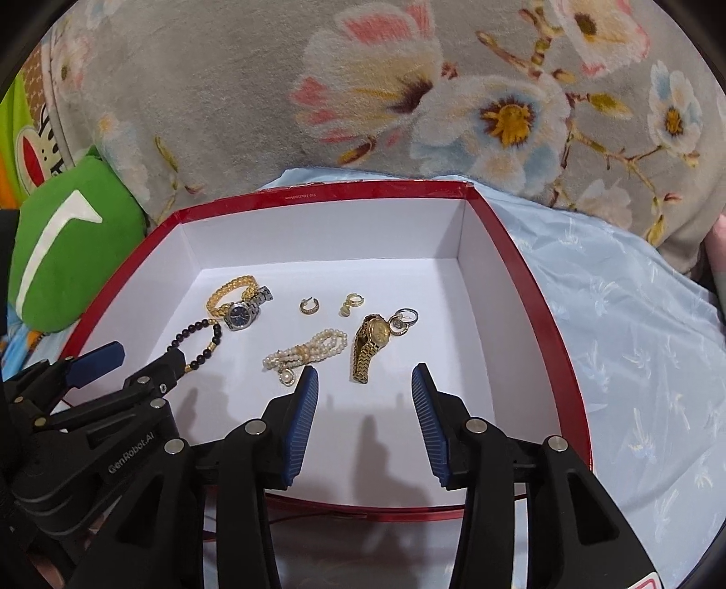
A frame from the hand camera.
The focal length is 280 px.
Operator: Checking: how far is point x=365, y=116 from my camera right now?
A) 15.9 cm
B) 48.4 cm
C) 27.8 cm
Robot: C)
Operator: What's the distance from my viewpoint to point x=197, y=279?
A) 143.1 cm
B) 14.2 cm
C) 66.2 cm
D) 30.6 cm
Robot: D)
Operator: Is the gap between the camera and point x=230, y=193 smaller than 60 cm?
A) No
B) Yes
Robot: B)
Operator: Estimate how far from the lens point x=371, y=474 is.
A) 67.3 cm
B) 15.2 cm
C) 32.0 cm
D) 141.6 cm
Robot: B)
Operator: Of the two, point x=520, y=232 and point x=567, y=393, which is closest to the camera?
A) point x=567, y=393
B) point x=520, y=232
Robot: A)
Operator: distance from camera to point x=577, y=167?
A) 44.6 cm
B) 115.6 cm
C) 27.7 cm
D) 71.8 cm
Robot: C)
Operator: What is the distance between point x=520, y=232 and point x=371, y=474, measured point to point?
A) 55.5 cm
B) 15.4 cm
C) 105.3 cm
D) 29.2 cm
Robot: D)
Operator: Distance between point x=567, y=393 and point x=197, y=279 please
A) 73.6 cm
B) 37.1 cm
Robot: B)
